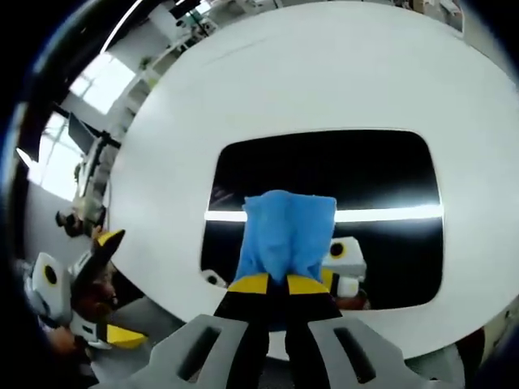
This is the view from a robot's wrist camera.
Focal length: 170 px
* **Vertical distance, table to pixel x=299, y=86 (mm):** 0
